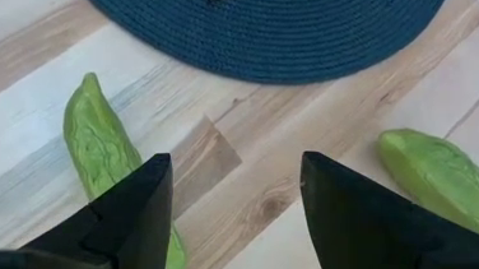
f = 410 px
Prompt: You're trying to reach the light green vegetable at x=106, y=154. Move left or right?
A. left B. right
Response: A. left

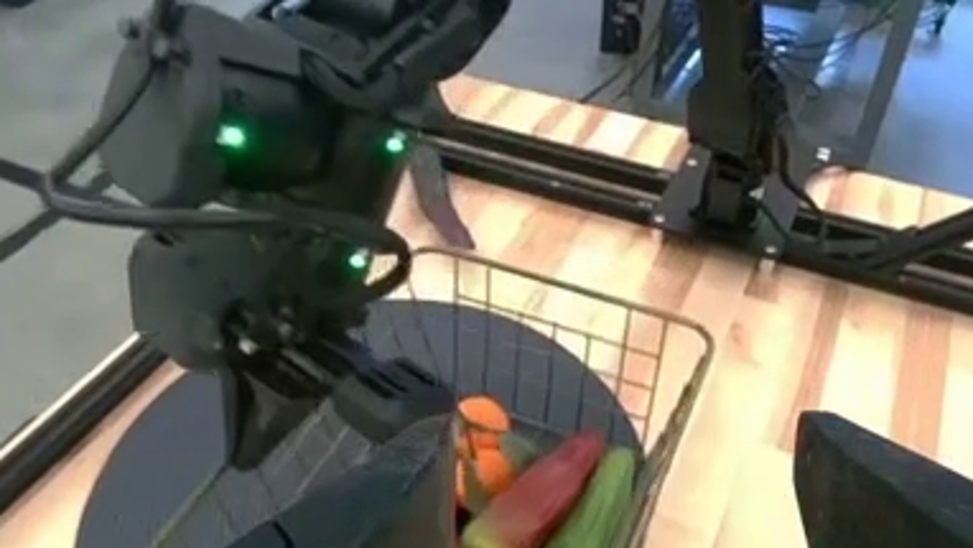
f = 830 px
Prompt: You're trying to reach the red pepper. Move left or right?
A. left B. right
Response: A. left

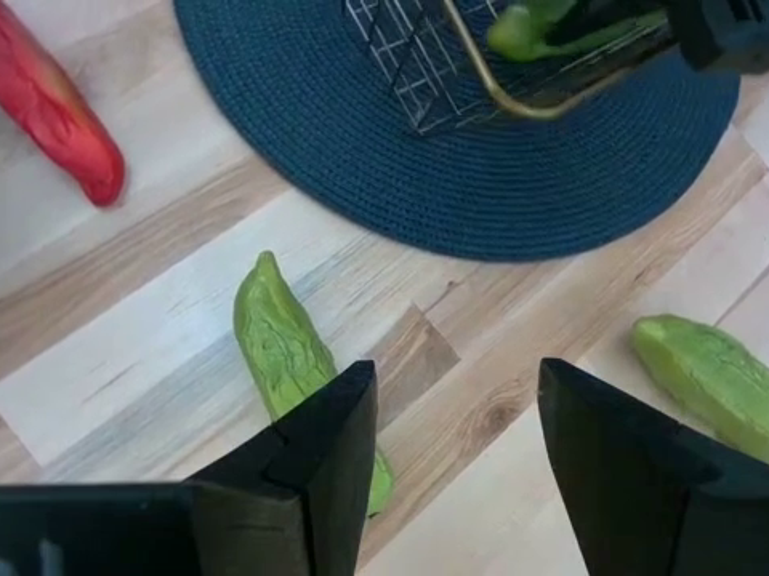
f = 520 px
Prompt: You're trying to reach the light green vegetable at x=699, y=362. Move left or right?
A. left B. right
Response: B. right

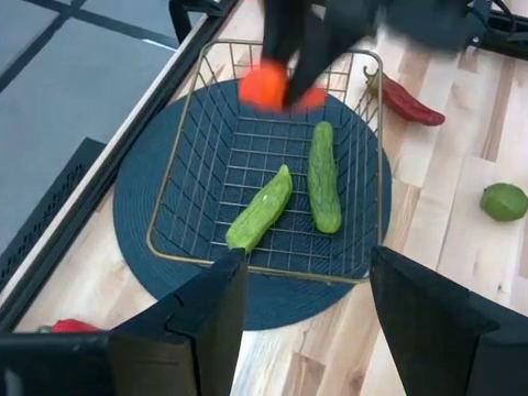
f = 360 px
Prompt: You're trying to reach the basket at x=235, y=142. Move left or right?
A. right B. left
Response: B. left

